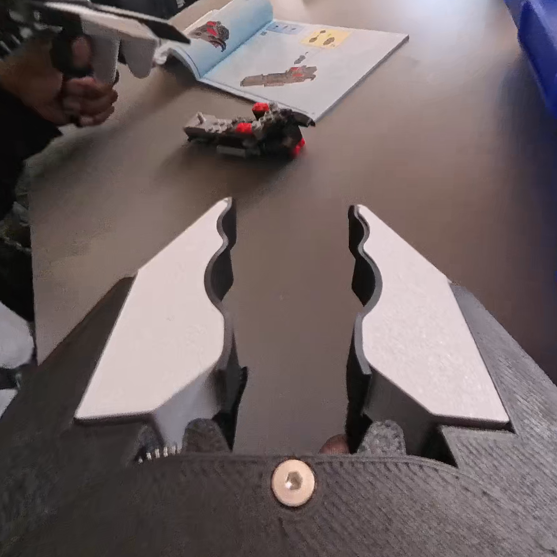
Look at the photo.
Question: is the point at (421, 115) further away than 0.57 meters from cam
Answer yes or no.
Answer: no

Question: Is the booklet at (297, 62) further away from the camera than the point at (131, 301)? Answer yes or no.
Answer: yes

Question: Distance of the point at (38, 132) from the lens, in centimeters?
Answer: 37.4 centimeters or so.

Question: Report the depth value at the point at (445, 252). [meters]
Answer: Looks like 0.181 meters.

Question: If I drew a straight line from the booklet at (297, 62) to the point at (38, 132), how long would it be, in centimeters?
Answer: The distance is about 28.3 centimeters.

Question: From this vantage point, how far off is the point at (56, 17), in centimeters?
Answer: Close to 28.9 centimeters.

